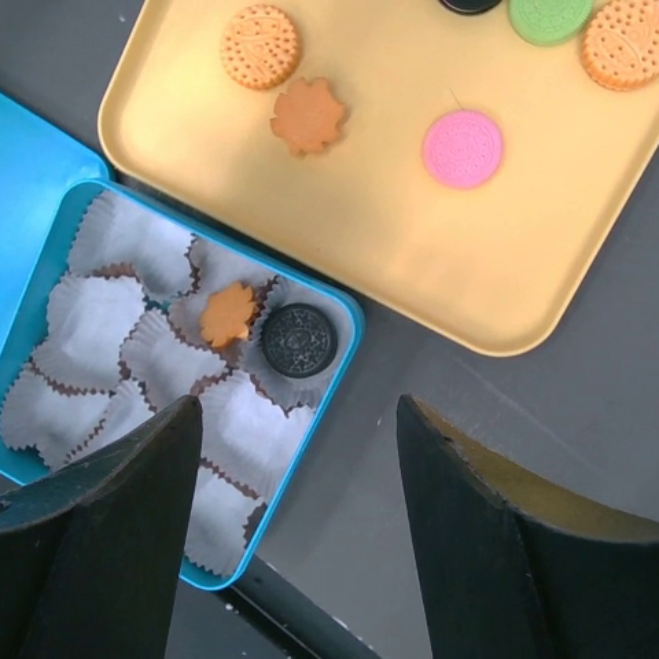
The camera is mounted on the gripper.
For the fingertips to be even with the orange leaf cookie seen at <306, 120>, the arm must advance 22.2 centimeters.
Ignoring sideways offset, the black cookie seen at <298, 339> is ahead of the fingertips along the approach axis by 12.9 centimeters.
